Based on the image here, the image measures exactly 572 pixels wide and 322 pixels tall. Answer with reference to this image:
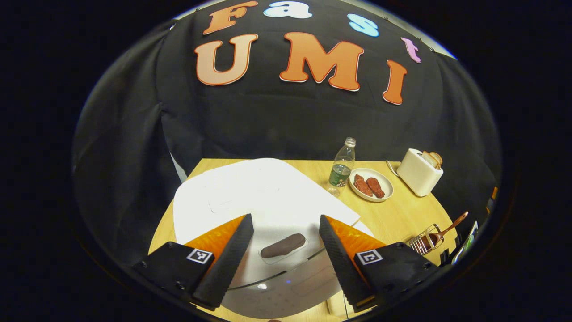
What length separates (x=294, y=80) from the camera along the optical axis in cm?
48.7

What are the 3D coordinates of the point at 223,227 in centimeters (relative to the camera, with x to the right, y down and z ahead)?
(-6.0, 7.0, 11.5)

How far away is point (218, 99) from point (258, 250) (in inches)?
26.07

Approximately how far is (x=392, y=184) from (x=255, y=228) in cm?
60.7

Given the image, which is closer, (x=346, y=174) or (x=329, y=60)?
(x=346, y=174)

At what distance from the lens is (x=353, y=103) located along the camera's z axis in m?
0.54

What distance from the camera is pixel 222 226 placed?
0.385 ft

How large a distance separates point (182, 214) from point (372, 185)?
56.5 cm

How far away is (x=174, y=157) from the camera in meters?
0.71

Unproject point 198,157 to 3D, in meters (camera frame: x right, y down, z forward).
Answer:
(-0.541, -0.042, 0.771)

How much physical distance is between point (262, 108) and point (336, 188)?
46.6 centimetres

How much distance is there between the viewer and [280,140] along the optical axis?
659mm

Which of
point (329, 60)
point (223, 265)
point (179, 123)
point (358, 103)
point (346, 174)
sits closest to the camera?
point (223, 265)

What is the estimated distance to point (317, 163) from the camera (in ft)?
2.07

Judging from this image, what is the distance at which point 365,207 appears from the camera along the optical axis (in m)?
0.39

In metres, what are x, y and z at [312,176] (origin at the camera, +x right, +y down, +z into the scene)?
(0.102, 0.060, 0.541)

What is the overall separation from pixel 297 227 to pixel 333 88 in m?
0.60

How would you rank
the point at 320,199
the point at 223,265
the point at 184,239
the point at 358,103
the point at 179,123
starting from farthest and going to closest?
the point at 179,123 → the point at 358,103 → the point at 320,199 → the point at 184,239 → the point at 223,265

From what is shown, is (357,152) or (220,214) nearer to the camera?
(220,214)

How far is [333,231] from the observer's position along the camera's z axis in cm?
11.1

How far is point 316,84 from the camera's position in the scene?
1.627ft

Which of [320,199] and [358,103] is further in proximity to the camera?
[358,103]

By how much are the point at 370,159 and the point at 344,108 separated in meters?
0.38
